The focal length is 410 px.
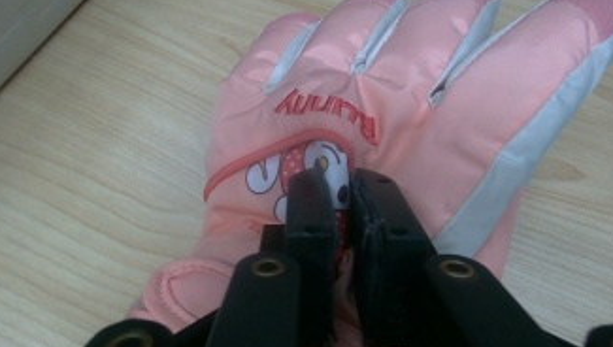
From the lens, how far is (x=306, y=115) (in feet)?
0.425

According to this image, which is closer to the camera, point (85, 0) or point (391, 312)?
point (391, 312)

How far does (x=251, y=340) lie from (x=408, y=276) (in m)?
0.036

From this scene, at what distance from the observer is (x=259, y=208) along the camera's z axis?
132mm

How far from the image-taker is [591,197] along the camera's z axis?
0.186 metres

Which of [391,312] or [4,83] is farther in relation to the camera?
[4,83]

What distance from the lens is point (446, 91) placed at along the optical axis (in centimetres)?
12.4

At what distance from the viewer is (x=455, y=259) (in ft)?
0.244

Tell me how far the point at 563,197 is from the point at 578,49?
0.095 metres

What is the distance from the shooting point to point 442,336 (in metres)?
0.062

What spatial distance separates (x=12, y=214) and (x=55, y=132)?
4.2 cm

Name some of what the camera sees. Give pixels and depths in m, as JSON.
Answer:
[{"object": "pink glove", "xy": [387, 121], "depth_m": 0.128}]

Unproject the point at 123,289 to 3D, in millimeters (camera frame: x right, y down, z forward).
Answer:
(-73, 46, 160)

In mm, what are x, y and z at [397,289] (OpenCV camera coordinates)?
(17, 22, 79)

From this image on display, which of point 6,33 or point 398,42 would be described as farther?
point 6,33

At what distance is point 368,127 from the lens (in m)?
0.128

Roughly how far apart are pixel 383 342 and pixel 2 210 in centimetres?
17.5

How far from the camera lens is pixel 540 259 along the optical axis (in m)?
0.172
